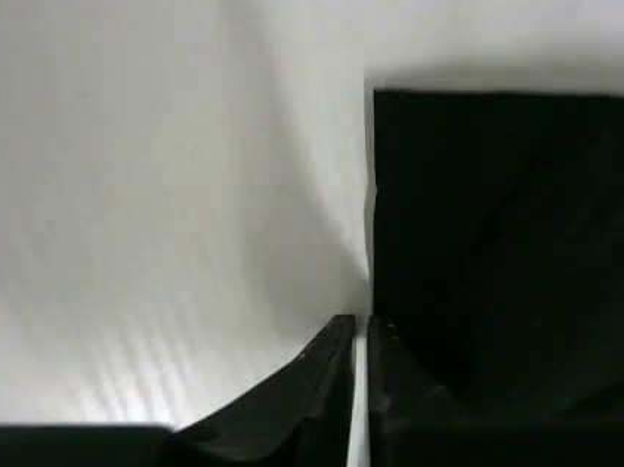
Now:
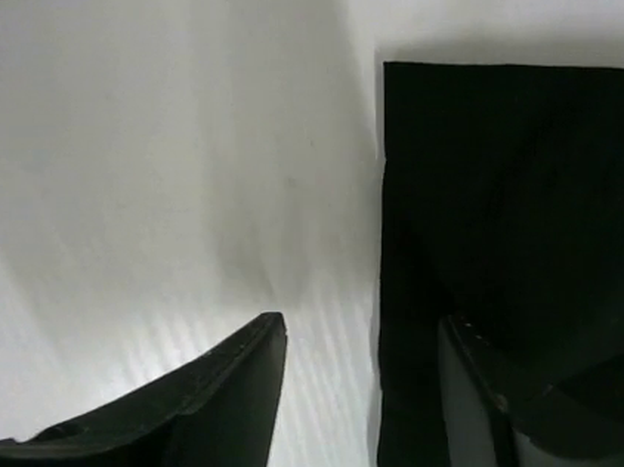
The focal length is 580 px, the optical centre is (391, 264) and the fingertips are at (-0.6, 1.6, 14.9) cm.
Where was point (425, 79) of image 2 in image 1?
[417, 107]
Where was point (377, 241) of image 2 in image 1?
[369, 268]
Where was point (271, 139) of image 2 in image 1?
[257, 157]
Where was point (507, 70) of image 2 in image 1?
[501, 98]
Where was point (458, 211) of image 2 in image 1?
[452, 242]
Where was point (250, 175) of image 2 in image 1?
[236, 190]
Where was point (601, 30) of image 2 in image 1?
[596, 53]
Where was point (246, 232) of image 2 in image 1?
[232, 246]
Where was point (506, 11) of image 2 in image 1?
[501, 32]
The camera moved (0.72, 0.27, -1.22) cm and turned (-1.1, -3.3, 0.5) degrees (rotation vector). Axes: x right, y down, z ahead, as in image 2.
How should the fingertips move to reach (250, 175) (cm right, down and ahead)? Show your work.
Match in image 1: (236, 190)
Lens distortion: small
With the camera's turn undone = (236, 190) rotated by (1.1, 3.3, -0.5) degrees = (270, 181)
Shift in x = 270 − 250 = 20 px
Pixels from centre = 270 − 391 = -121 px
Depth = (focal length × move right − pixels from centre × move ahead) ÷ shift = (580 × 0.72 − (-121) × (-1.22)) ÷ 20 = (417.6 − 147.62) ÷ 20 = 269.98 ÷ 20 = 13.5 cm
Right of the camera = (x − centre x) × depth ÷ focal length = (250 − 391) × 13.5 ÷ 580 = -3.3 cm
Down from the camera = (y − centre y) × depth ÷ focal length = (175 − 264) × 13.5 ÷ 580 = -2.1 cm
Offset = (right, down, depth) − fingertips = (-3.3, -2.1, 13.5) − (-0.6, 1.6, 14.9) = (-2.7, -3.7, -1.4) cm
Between the fingers? no
